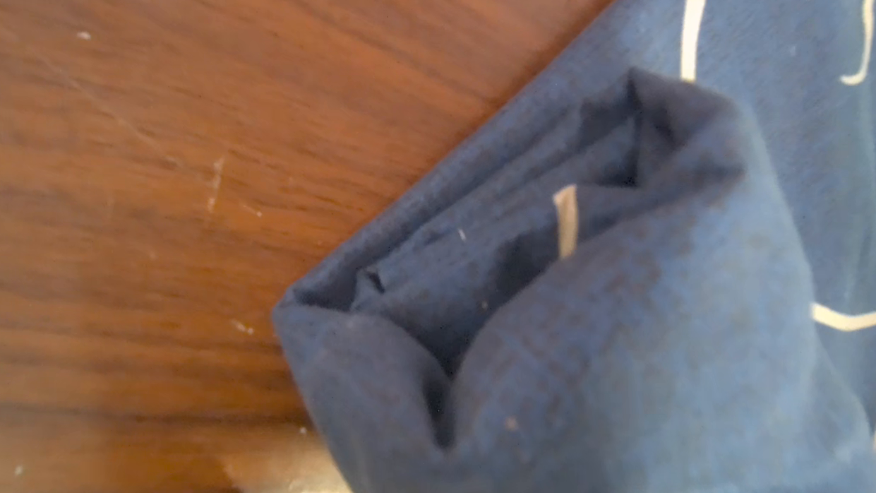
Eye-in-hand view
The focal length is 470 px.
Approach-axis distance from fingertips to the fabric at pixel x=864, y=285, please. 7.1 centimeters.
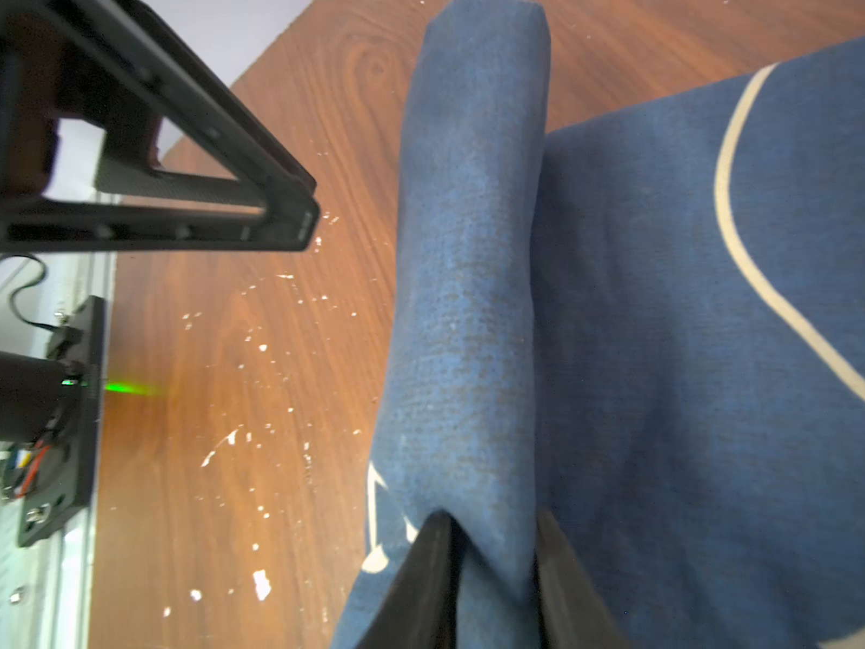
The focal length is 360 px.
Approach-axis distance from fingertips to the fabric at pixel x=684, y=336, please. 5.1 centimeters.
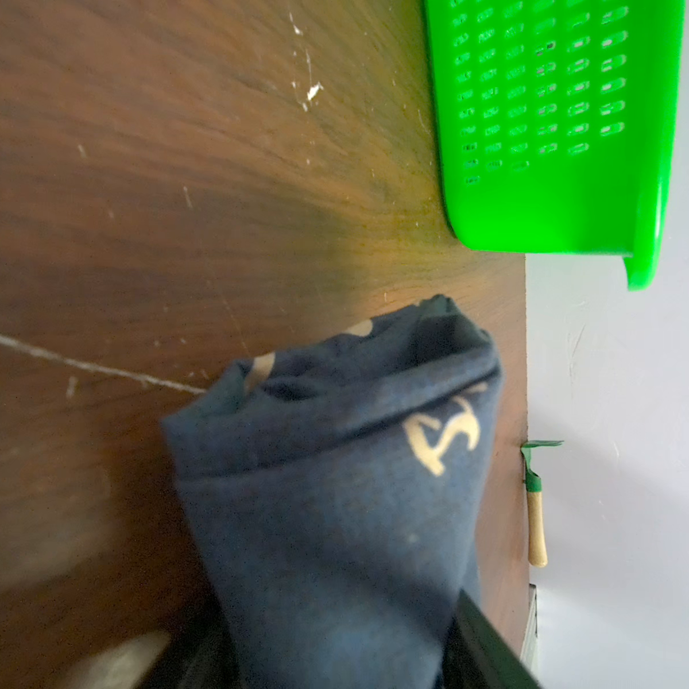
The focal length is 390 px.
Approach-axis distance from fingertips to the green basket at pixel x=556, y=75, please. 14.8 centimeters.
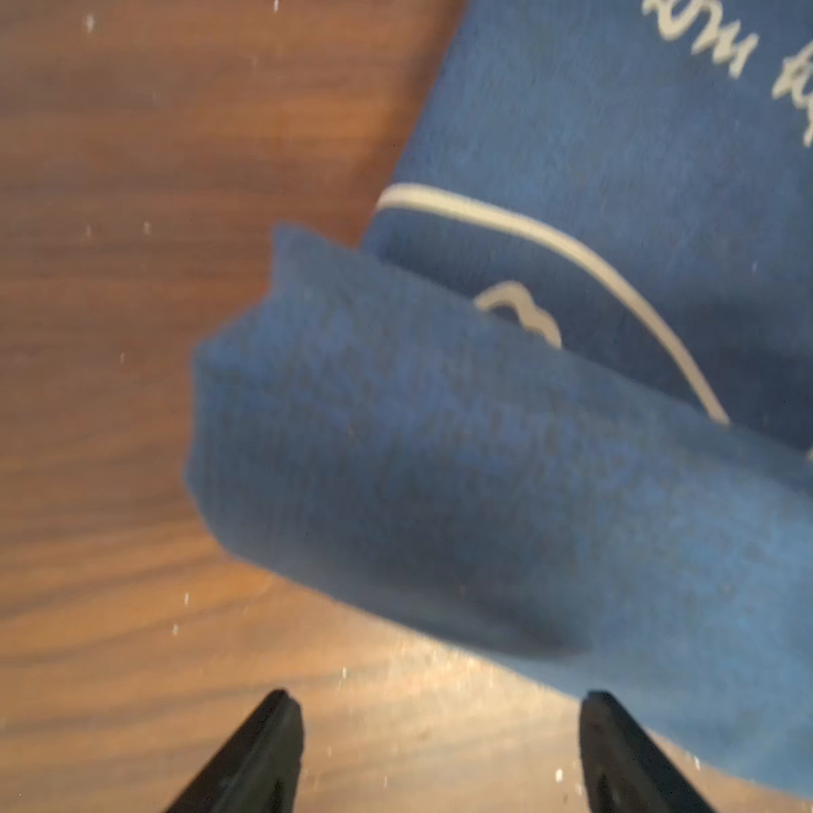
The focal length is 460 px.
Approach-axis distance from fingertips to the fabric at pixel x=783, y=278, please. 8.9 centimeters.
